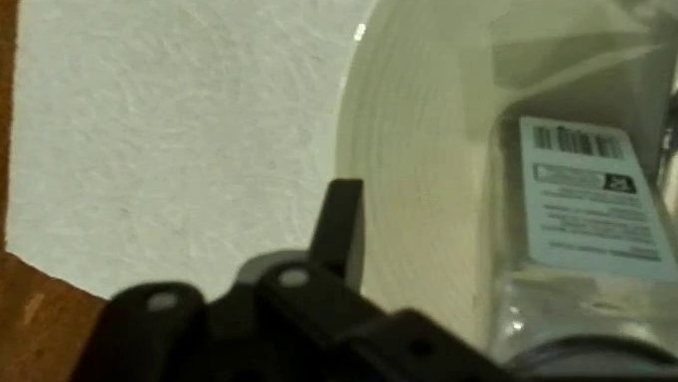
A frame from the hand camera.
### Quick one: depth of the small bottle at pixel x=593, y=204? Roughly is fine.
16 cm

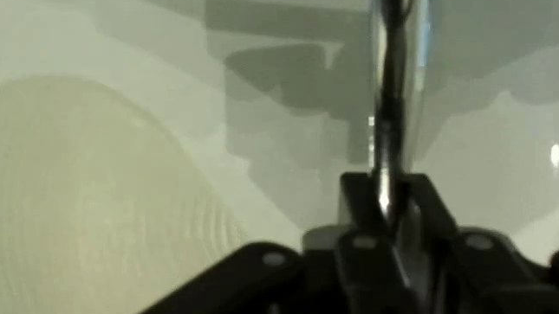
### Quick one: depth of point x=26, y=37? Roughly is fine.
15 cm

